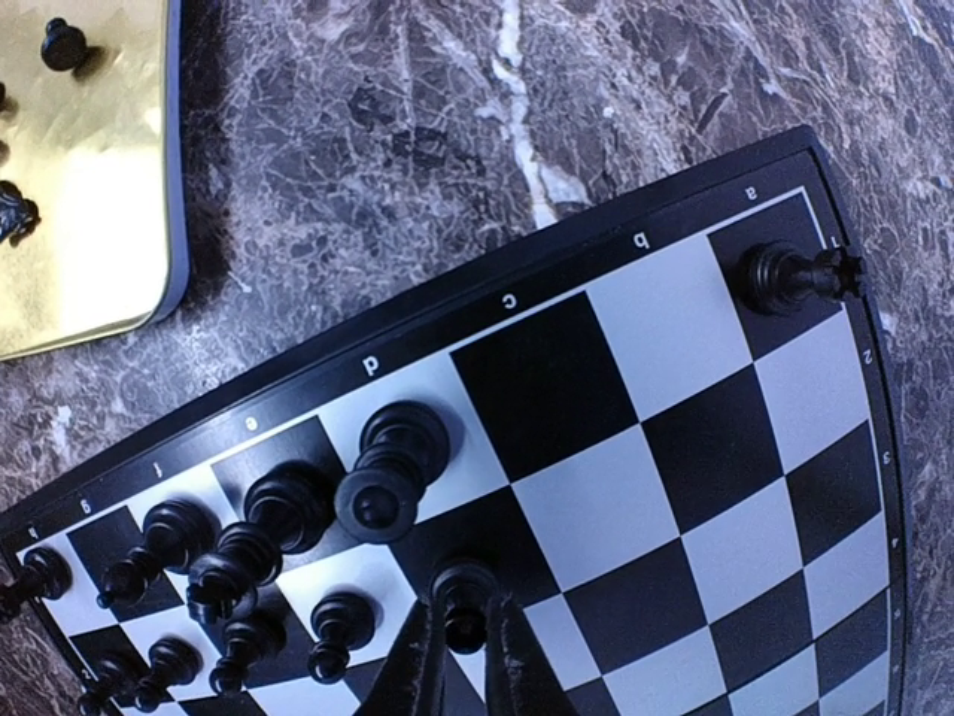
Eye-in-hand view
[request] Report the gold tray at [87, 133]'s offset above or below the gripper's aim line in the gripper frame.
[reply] 4 inches up
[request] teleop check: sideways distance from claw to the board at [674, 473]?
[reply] 2 inches to the right
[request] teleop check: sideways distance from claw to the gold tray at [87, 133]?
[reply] 5 inches to the left
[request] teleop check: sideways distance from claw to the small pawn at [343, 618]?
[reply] 1 inch to the left
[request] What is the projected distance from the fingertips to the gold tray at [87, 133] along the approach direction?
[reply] Approximately 3 inches
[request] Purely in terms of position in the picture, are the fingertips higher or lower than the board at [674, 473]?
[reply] Lower
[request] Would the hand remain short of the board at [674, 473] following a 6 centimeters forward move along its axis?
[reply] No
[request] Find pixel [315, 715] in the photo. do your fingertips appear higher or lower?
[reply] Higher
